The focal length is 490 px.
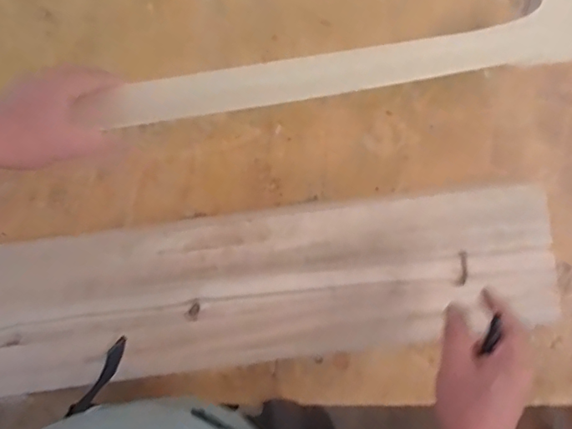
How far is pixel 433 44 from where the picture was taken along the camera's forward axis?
0.515m

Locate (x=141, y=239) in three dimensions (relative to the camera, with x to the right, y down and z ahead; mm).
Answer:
(-168, 26, 584)

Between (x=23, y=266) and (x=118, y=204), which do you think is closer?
(x=23, y=266)

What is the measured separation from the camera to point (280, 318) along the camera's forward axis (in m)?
0.611

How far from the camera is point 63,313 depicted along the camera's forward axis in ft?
1.963

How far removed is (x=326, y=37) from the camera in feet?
2.246

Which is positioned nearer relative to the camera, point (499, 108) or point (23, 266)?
point (23, 266)

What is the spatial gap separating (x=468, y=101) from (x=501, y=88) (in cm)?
4.8

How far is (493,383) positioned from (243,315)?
28.2 cm

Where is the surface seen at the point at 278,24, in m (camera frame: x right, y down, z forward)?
(-0.011, -0.282, 0.694)

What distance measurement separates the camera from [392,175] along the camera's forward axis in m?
0.678

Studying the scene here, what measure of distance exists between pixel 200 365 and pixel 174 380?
4.2cm

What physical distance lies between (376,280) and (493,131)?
0.274 m

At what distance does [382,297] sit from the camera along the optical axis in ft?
1.996

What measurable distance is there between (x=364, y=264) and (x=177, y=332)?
235 mm

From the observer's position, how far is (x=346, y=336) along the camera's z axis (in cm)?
62.2

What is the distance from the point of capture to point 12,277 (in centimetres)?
58.8

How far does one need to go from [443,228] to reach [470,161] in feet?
0.475

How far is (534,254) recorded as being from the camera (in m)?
0.588

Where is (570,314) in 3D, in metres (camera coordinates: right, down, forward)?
(0.361, 0.122, 0.646)
